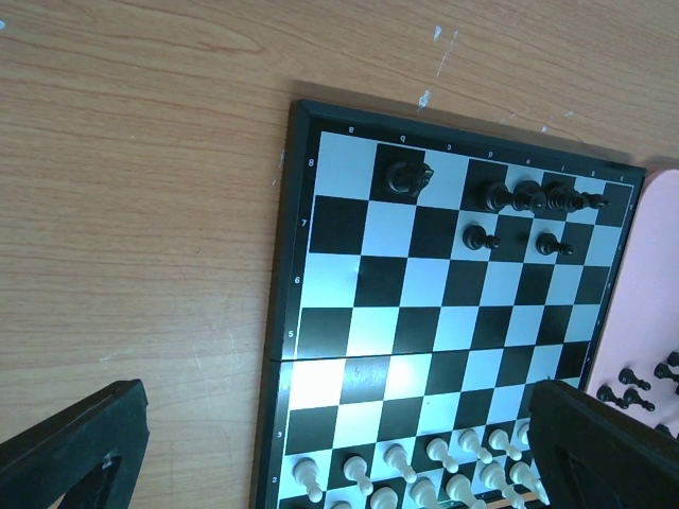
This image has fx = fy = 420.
What depth does the camera see the black pawn at (x=474, y=238) at?
Answer:
25.9 centimeters
how far is the pink tray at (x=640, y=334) in front of gripper along the direction its pointing
Answer:
25.0 centimeters
Under 33 centimeters from my fingertips to the board at (x=408, y=338)? (Y/N)
Answer:
Y
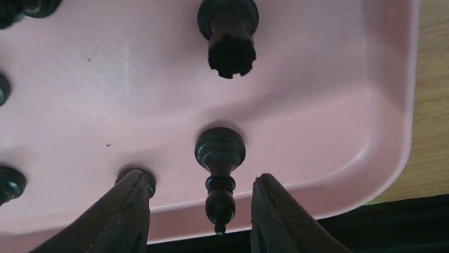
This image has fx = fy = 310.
What depth does the camera see the pink tray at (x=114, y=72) at?
Answer:
10.4 centimeters
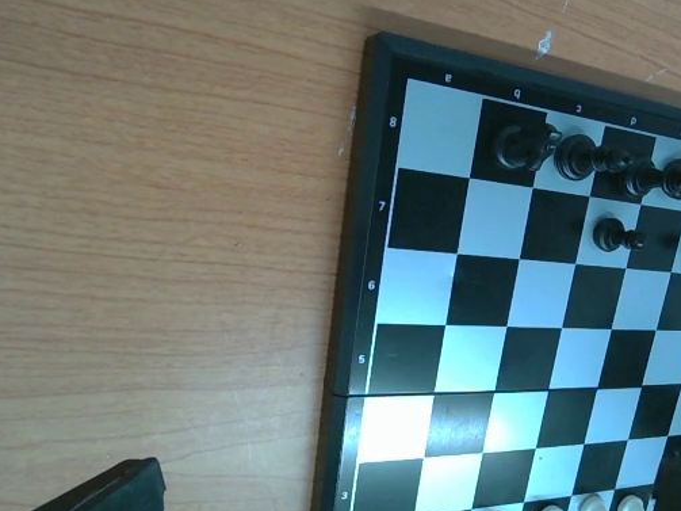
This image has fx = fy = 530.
What depth does the camera see the board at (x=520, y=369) at?
Answer:
25.3 centimeters
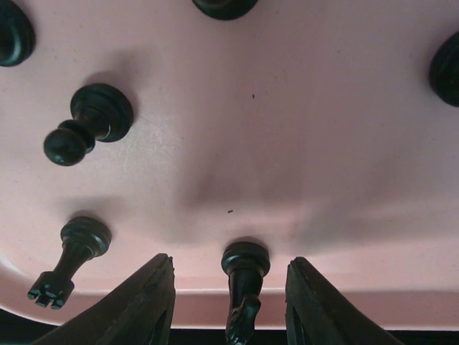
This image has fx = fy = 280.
What depth does the camera see the black pawn at (x=102, y=114) at?
Answer:
6.8 centimeters
